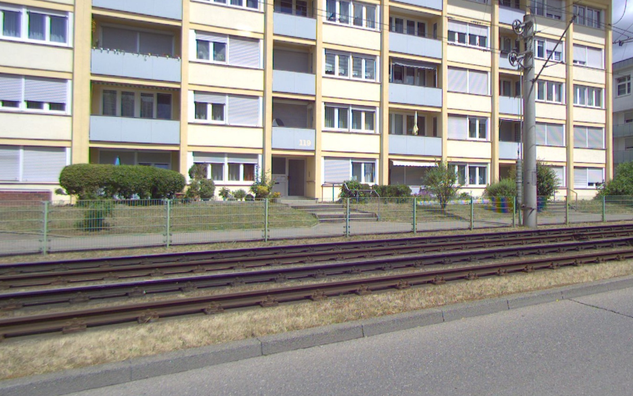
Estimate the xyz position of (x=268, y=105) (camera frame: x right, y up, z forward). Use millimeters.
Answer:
(-2209, 4167, 22058)

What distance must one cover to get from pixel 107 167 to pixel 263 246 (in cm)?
937

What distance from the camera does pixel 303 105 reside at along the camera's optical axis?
23.9m

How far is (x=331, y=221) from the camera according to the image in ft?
55.1

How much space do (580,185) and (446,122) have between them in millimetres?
11327

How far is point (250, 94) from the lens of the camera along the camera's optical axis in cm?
2211

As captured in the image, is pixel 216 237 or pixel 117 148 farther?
pixel 117 148

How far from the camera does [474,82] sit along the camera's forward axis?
87.4 feet

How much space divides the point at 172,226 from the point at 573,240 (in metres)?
11.4

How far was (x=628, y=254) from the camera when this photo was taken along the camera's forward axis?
1017 cm

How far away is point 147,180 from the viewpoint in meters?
18.3

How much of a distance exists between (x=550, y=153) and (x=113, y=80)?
990 inches

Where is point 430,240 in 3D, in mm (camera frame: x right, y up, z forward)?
(2864, -1017, 11571)

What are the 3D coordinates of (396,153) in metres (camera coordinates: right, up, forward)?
(4.30, 2.27, 24.60)

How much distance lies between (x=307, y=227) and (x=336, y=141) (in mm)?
9593

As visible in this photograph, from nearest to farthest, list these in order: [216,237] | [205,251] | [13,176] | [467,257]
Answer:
[467,257] → [205,251] → [216,237] → [13,176]

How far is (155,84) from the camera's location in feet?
69.4

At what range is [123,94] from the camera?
69.5 ft

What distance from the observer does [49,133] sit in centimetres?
1925

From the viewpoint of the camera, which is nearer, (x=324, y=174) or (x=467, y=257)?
(x=467, y=257)

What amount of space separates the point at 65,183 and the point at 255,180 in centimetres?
700

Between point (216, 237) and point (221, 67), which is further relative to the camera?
point (221, 67)

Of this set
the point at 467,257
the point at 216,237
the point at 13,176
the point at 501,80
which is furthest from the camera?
the point at 501,80
